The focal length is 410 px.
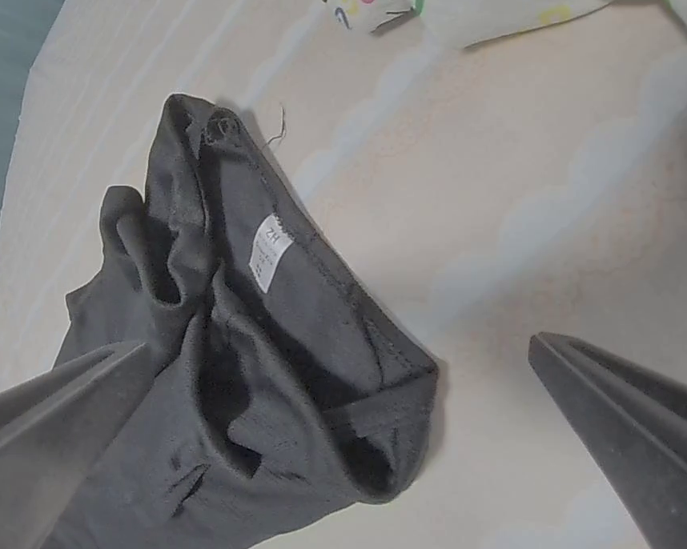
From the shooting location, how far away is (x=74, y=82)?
50.3cm

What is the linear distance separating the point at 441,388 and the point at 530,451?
3.3 centimetres

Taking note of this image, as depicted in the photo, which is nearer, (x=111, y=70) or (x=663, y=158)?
(x=663, y=158)

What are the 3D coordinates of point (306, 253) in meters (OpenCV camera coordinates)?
(-0.015, -0.008, 0.169)

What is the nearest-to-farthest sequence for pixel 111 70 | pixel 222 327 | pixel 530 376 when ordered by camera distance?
pixel 530 376 → pixel 222 327 → pixel 111 70

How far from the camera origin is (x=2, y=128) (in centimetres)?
146.1

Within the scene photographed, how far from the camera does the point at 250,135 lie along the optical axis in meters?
0.196

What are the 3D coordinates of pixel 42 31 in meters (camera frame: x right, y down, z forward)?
(-1.179, -0.847, 1.170)

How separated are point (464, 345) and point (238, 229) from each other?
4.70 inches

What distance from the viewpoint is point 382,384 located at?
140 millimetres

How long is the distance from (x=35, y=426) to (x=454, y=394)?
11.0 cm

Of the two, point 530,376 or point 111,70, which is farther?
point 111,70

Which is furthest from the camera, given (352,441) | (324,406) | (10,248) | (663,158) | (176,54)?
(10,248)

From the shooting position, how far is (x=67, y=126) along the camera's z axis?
1.569ft

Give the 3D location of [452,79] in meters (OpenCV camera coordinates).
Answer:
(0.040, -0.068, 0.134)

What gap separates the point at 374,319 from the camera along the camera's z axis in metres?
0.149

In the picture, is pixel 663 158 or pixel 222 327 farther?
pixel 222 327

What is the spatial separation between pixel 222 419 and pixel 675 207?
17.3cm

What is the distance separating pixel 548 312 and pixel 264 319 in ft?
0.380

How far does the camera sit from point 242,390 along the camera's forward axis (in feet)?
0.555

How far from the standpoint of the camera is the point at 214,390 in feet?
0.585

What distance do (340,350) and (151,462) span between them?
0.424 ft

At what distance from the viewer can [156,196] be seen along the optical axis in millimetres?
226
